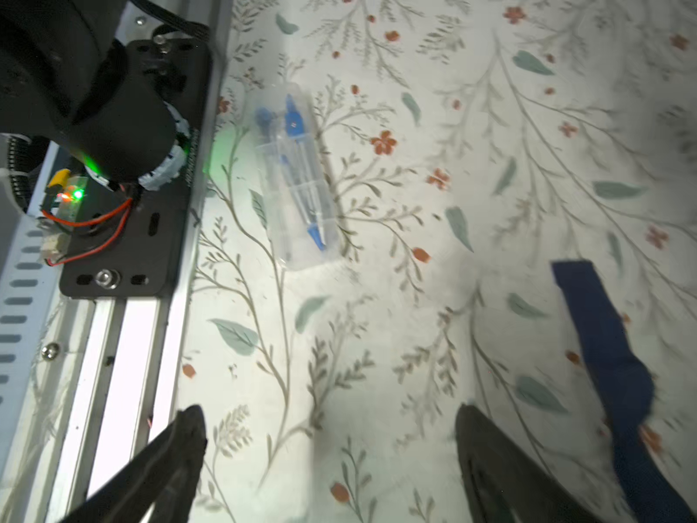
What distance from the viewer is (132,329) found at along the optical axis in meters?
0.177

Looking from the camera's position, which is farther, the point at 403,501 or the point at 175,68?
the point at 175,68

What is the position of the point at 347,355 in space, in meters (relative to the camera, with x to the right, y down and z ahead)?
(-0.001, 0.052, 0.175)

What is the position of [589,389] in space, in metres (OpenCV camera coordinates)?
(0.134, 0.067, 0.172)

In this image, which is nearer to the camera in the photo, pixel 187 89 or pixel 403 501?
pixel 403 501

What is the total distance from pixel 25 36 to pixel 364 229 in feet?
0.552

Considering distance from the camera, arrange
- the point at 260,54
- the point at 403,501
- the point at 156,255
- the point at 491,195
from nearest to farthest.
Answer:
the point at 403,501 → the point at 156,255 → the point at 491,195 → the point at 260,54

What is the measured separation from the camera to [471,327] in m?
0.180

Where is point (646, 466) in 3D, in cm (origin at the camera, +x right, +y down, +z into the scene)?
(15.3, 9.8, 16.1)

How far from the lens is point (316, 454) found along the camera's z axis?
161 mm

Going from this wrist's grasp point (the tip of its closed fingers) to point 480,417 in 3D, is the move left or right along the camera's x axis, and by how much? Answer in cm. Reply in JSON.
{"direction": "right", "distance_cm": 4.4}

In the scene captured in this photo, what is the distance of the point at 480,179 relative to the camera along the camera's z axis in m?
0.207

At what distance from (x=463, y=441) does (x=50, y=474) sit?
214 millimetres

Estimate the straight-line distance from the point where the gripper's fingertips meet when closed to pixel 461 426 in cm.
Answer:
4.2

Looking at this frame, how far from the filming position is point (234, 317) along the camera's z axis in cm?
17.9

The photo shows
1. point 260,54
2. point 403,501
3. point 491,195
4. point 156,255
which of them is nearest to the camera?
point 403,501

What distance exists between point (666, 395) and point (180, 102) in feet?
1.169

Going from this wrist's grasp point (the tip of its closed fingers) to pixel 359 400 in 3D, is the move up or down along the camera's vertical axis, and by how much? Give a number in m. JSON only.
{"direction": "down", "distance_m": 0.025}

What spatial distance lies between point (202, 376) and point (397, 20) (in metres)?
0.295

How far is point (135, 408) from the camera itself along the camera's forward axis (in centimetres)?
16.5

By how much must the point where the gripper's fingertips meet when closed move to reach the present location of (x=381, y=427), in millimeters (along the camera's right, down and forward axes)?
(24, 37, 70)

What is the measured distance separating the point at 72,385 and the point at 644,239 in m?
0.363

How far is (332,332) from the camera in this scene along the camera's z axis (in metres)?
0.178

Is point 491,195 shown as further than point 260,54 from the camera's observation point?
No

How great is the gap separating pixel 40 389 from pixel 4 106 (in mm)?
146

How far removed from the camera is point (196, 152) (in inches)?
8.29

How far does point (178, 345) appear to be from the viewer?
17.5 centimetres
